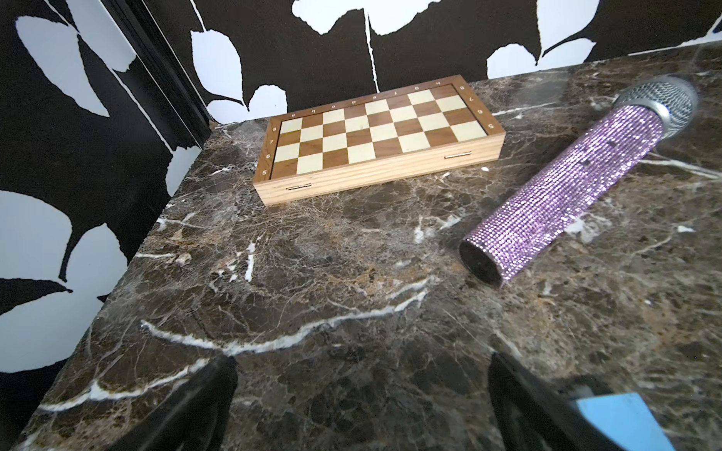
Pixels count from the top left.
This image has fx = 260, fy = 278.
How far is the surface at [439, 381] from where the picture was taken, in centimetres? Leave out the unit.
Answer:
15.2
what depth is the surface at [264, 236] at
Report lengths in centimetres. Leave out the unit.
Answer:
24.2
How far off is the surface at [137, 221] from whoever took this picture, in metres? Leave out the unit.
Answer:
0.319
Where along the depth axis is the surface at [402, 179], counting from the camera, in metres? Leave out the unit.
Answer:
0.260
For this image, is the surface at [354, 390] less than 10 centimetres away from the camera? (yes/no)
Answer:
No.
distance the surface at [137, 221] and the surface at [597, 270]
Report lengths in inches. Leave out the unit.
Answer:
18.2
